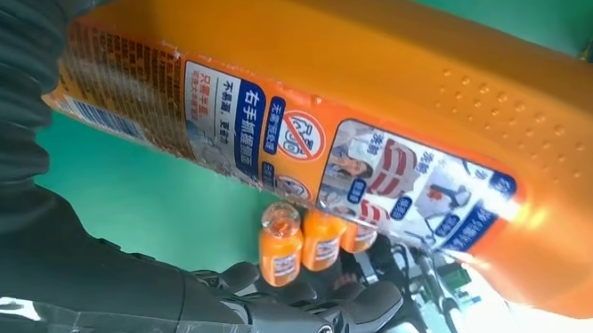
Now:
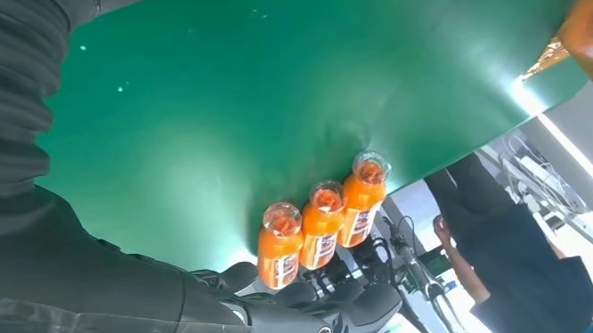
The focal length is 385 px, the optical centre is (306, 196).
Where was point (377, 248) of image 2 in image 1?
[395, 255]
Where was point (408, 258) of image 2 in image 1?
[425, 268]
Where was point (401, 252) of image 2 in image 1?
[419, 261]
